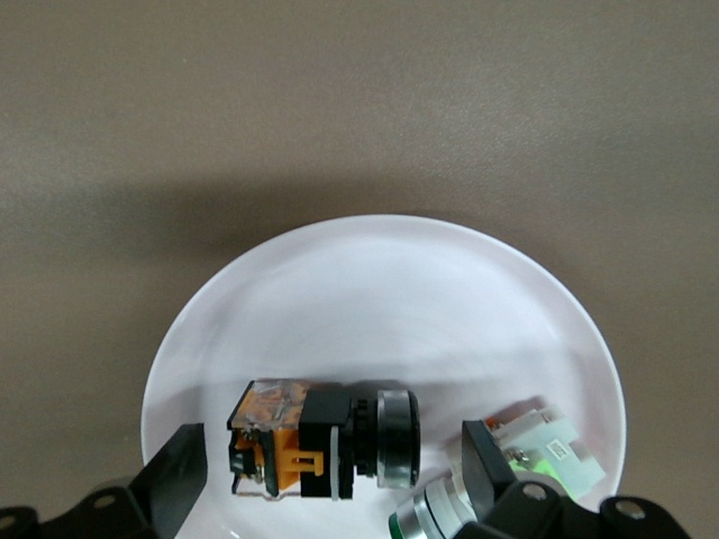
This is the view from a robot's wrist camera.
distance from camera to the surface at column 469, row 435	137 mm.
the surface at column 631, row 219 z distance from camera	165 mm.
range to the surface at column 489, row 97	156 mm.
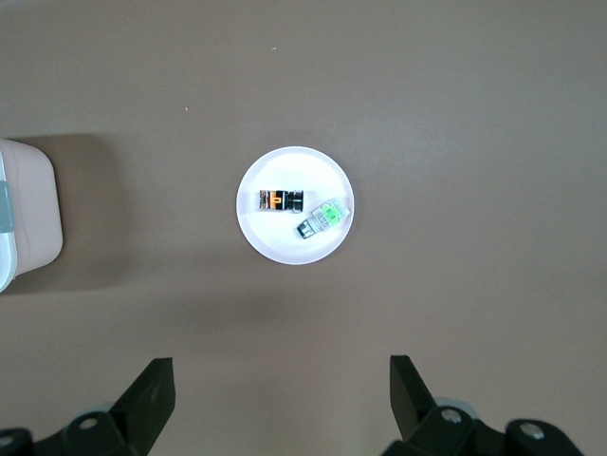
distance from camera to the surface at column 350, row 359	613 mm.
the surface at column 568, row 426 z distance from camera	612 mm.
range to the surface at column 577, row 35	552 mm.
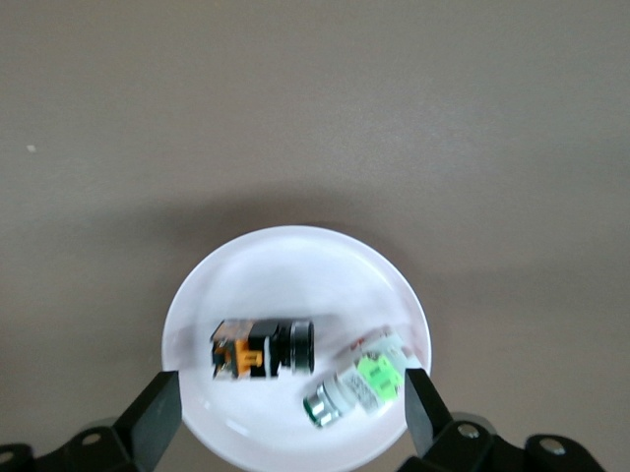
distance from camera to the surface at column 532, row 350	277 mm.
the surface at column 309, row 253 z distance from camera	263 mm.
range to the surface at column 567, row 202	261 mm.
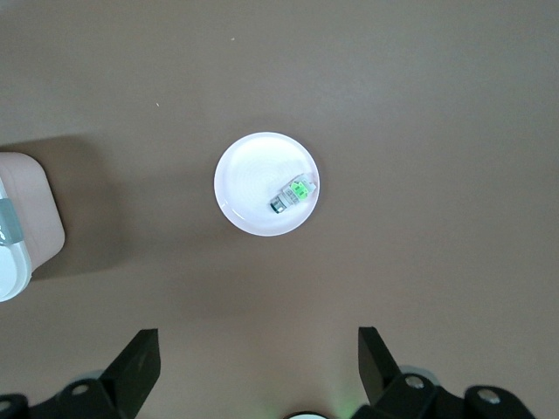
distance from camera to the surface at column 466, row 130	584 mm.
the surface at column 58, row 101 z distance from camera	578 mm.
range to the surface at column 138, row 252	643 mm.
